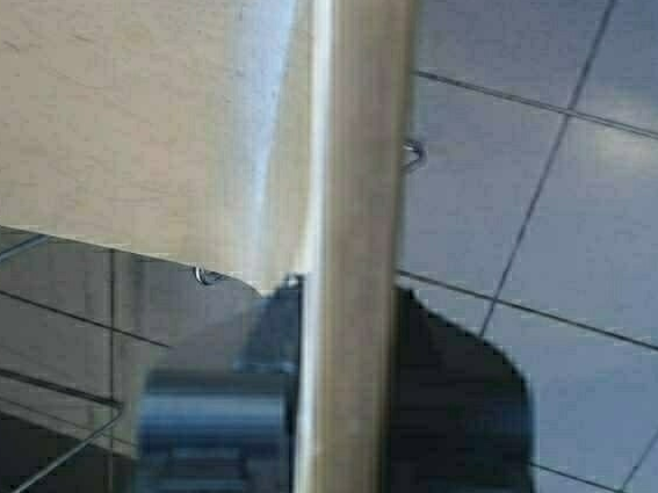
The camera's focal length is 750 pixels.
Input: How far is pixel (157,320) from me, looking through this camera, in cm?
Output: About 115 cm.
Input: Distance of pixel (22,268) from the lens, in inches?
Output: About 45 in.
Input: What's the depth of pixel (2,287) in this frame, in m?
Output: About 1.17 m.
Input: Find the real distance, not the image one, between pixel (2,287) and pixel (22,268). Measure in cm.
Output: About 6 cm.
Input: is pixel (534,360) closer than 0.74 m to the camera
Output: No.
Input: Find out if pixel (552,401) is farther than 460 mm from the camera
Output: Yes.
